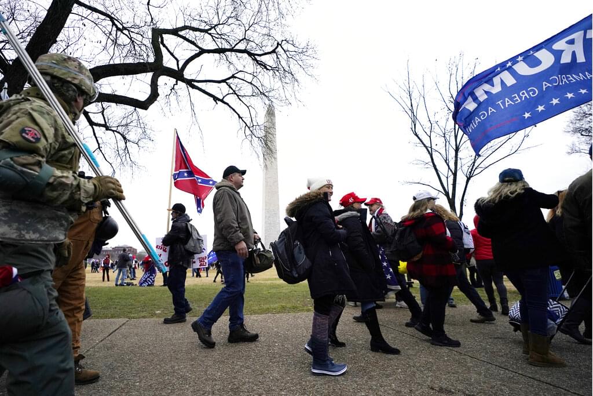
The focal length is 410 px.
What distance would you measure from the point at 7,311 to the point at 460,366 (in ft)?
10.5

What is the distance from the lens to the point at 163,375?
3127 millimetres

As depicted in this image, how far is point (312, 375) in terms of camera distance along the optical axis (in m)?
3.14

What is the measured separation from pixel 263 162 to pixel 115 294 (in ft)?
17.4

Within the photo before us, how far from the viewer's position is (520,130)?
161 inches

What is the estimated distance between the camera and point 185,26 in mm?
11156

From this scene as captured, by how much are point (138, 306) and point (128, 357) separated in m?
4.06

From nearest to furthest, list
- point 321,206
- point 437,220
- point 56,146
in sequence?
point 56,146, point 321,206, point 437,220

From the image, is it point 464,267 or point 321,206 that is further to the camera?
point 464,267

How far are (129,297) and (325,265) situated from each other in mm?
7090

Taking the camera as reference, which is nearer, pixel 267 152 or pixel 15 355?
pixel 15 355

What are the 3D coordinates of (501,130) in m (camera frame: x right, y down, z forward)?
(2.09, -0.68, 4.13)

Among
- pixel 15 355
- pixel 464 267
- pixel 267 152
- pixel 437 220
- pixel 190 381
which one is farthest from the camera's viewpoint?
pixel 267 152

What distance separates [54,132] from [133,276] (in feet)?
93.3

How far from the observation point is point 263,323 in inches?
209

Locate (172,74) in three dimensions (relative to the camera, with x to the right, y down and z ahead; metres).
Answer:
(-3.46, -3.45, 11.33)

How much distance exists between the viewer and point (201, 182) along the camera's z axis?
46.4 feet

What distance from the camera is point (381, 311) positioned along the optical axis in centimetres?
649

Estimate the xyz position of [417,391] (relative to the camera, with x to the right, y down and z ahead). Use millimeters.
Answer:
(825, 1312, 2758)

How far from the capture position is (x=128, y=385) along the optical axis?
2.92 m

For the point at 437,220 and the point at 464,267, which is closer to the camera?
the point at 437,220

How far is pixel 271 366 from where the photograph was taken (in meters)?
3.38

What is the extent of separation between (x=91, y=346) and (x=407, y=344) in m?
3.20
